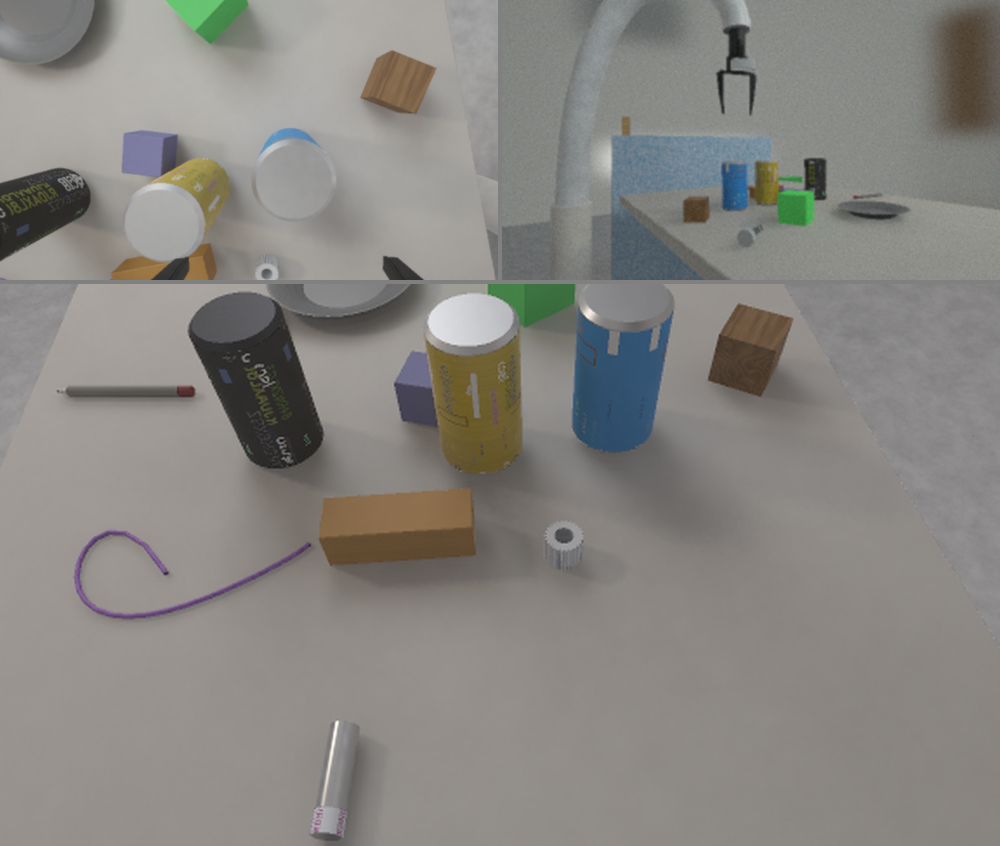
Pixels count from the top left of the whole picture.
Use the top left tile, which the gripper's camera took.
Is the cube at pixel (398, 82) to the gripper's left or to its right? right
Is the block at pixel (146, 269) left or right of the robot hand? left
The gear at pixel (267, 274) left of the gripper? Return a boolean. true
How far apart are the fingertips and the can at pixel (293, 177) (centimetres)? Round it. 12 cm
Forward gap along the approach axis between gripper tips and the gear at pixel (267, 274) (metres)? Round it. 0.23 m
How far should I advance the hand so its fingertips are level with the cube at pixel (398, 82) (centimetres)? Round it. 19 cm
